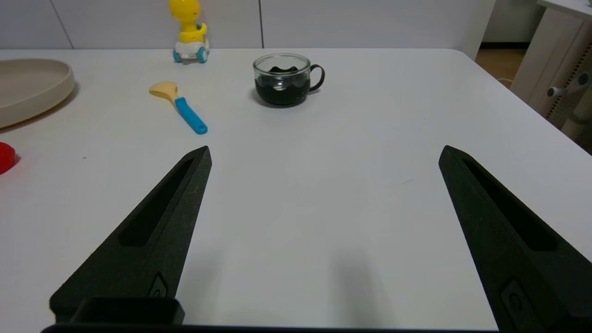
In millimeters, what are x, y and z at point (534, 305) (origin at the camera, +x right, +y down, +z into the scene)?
(56, 32, 71)

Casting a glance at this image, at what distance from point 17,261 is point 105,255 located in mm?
224

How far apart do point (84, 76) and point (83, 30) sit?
6.79 inches

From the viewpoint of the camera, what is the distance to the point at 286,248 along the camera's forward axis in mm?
233

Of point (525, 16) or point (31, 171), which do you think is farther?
point (525, 16)

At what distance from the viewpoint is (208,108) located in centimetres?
41.0

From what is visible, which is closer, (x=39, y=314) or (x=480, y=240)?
(x=480, y=240)

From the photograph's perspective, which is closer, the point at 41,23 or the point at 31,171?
the point at 31,171

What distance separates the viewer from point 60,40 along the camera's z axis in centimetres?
61.1

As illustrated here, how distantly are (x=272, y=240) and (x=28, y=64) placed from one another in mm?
524

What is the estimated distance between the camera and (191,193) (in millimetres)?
106

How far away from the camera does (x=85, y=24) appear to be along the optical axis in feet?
1.941

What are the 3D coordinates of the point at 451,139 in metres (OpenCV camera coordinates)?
(0.179, -0.036, 0.351)

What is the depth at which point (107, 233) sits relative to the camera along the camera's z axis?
244 millimetres

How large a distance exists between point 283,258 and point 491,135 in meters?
0.299

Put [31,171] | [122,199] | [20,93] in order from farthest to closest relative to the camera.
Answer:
[20,93]
[31,171]
[122,199]

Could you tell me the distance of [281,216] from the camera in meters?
0.259

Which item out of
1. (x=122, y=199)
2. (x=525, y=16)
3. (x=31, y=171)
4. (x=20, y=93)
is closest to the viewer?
(x=122, y=199)

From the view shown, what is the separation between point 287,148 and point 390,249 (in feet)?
0.519

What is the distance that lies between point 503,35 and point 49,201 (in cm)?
404.9

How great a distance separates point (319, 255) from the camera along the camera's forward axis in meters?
0.228

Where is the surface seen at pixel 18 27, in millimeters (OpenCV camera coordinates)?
(-556, -283, 596)

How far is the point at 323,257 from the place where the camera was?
226mm
